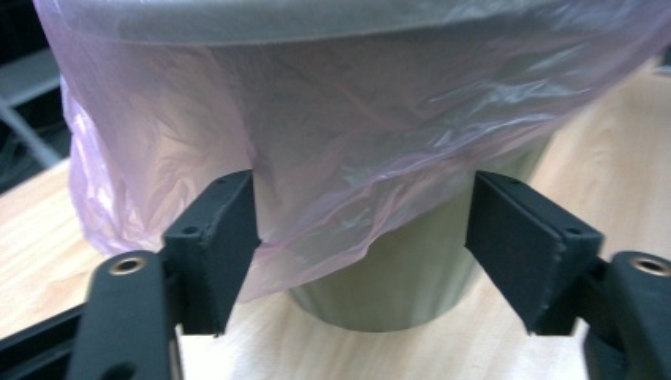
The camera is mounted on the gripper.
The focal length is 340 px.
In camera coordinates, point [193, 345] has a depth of 21.9 cm.
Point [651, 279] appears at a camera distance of 6.1 cm.
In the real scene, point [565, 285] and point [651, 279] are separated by 1.3 cm, point to point.
